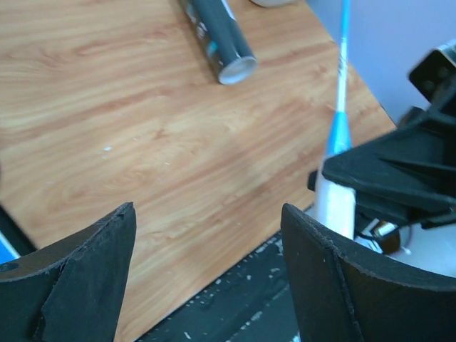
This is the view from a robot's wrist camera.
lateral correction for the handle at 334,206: Right.
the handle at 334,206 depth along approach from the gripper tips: 3.0 centimetres.
